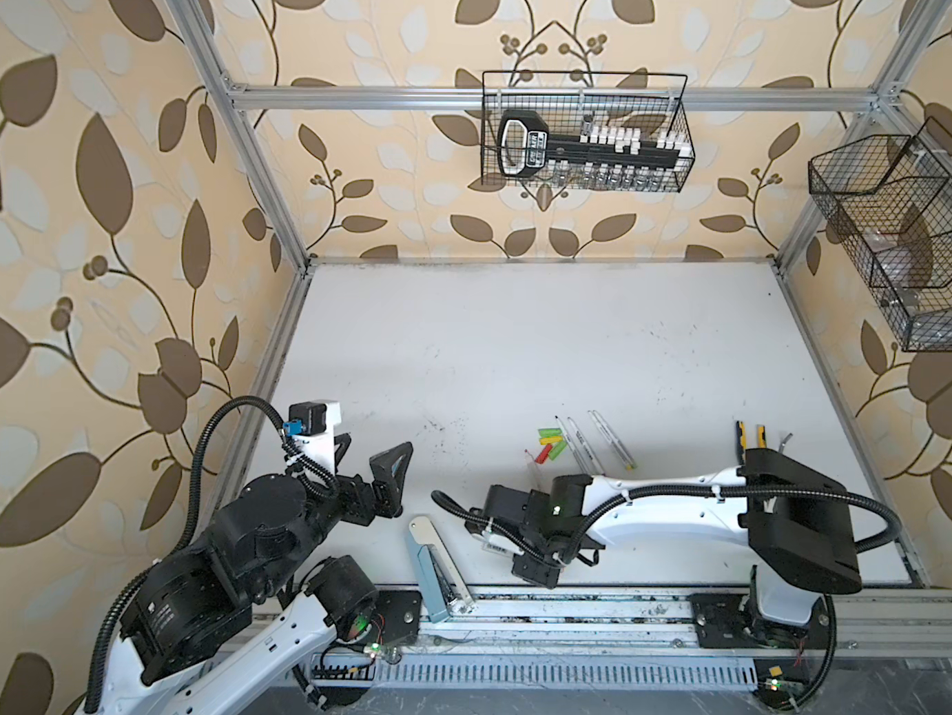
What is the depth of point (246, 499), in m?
0.440
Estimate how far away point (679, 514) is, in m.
0.492
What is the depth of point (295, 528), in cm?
44.9
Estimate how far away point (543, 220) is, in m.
1.192
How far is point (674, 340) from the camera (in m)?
1.087
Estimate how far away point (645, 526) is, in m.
0.526
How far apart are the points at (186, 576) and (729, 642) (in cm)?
70.6
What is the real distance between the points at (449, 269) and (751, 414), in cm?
73.2
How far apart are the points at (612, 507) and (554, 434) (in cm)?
41.0
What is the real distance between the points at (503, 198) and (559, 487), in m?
0.713
